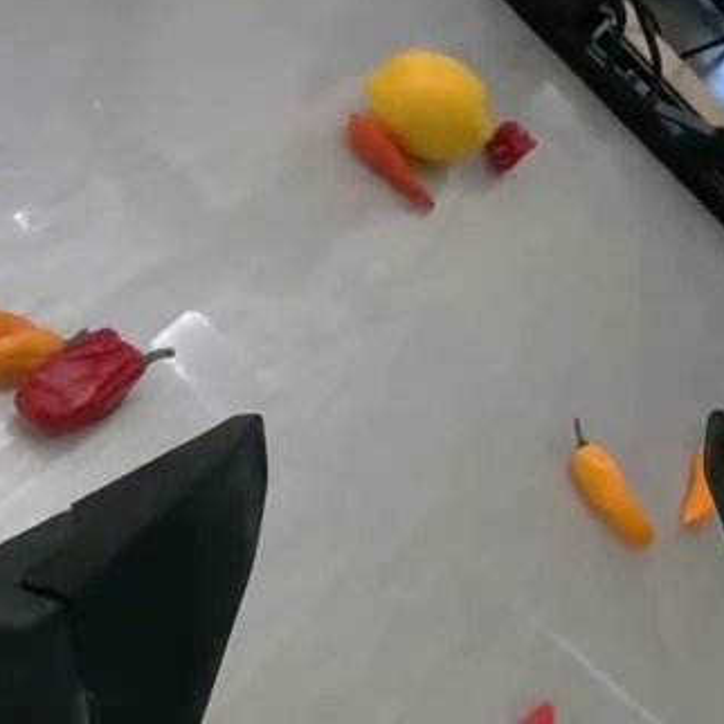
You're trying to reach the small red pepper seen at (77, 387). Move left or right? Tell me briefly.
Left for the small red pepper seen at (77, 387).

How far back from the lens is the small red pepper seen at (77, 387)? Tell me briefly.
Somewhere near 21.5 cm.

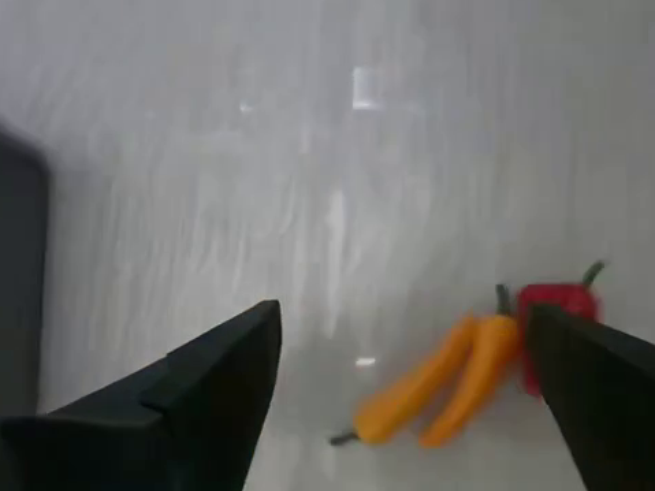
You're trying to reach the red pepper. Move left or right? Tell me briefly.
Right for the red pepper.

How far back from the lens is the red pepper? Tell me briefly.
Somewhere near 13.3 cm.

